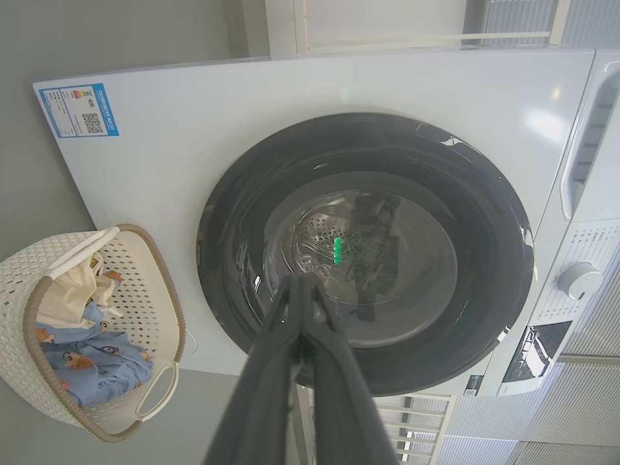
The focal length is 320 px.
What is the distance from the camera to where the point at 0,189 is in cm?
39.6

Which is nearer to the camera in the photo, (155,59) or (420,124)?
(420,124)

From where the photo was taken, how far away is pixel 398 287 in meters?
0.523

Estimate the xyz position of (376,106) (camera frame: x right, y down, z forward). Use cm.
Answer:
(7.6, -14.3, 36.1)

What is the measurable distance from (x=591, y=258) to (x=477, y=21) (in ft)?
2.697

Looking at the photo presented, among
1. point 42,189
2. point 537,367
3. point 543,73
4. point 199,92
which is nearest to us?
point 543,73

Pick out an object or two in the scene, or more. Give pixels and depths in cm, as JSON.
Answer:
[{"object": "door", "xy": [368, 148], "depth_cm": 36.3}, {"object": "knob", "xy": [580, 281], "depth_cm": 42.5}]

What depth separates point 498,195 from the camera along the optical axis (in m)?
0.358

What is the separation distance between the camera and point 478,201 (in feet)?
1.225

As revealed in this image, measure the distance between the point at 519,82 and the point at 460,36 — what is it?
29.24 inches

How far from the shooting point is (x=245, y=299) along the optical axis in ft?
1.660

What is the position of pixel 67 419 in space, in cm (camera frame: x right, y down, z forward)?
(-31.8, 24.6, 41.2)

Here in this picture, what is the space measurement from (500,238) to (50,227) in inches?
24.58

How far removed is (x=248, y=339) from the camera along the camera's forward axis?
53.9cm

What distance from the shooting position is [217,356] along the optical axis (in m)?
0.662

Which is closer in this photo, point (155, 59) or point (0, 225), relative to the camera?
point (0, 225)

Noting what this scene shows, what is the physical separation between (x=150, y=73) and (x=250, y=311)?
0.360 metres

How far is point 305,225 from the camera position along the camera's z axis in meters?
0.494
